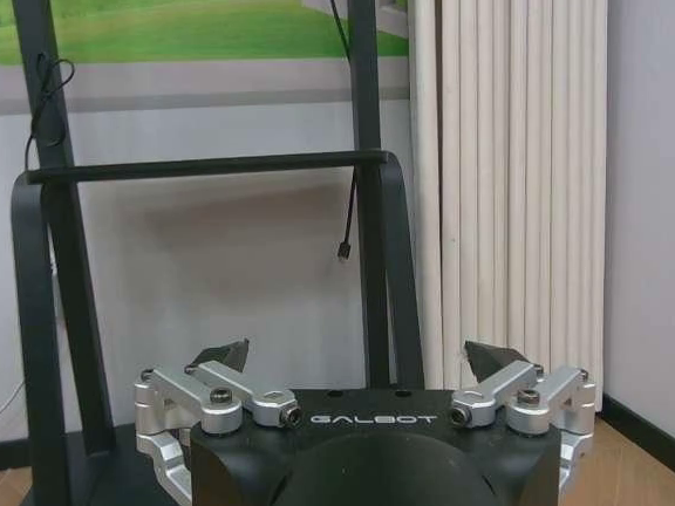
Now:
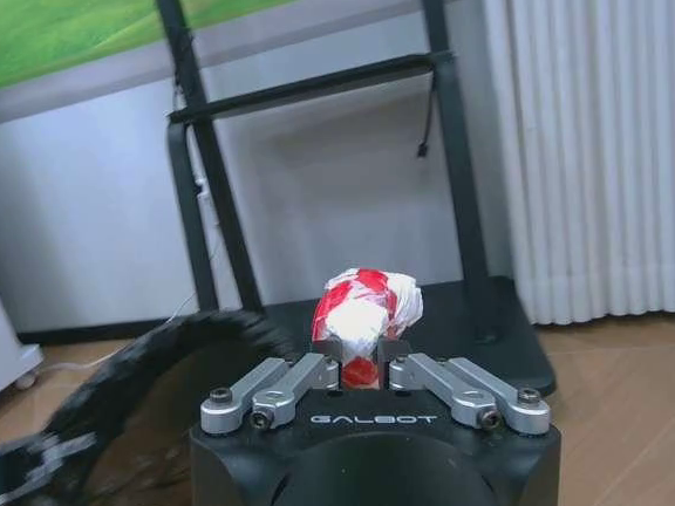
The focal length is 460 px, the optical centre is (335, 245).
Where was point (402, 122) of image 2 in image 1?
[310, 213]
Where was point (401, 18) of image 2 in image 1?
[322, 105]
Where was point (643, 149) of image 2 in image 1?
[544, 268]
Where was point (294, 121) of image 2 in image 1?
[182, 195]
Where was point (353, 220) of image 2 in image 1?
[241, 318]
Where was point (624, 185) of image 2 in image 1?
[527, 301]
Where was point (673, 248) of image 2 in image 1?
[562, 362]
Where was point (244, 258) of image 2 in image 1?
[96, 367]
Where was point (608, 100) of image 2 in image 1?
[519, 220]
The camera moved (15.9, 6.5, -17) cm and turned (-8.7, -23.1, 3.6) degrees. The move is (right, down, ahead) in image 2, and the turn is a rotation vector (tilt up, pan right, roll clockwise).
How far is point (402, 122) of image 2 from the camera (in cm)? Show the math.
In image 1: (310, 213)
Lens distortion: small
Corrected for the turn = (310, 213) rotated by (8.7, 23.1, -3.6) degrees = (500, 132)
Parallax in x = 500 − 402 = 98 px
Pixels from centre = 500 − 335 = 165 px
Depth = (focal length × move right − pixels from centre × move ahead) ÷ parallax = (460 × 15.9 − 165 × (-17)) ÷ 98 = (7314 − (-2805)) ÷ 98 = 10119 ÷ 98 = 103.3 cm
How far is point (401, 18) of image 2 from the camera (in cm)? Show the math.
In image 1: (322, 105)
Lens distortion: small
Corrected for the turn = (322, 105) rotated by (8.7, 23.1, -3.6) degrees = (509, 5)
Parallax in x = 509 − 401 = 108 px
Pixels from centre = 509 − 335 = 174 px
Depth = (focal length × move right − pixels from centre × move ahead) ÷ parallax = (460 × 15.9 − 174 × (-17)) ÷ 108 = (7314 − (-2958)) ÷ 108 = 10272 ÷ 108 = 95.1 cm
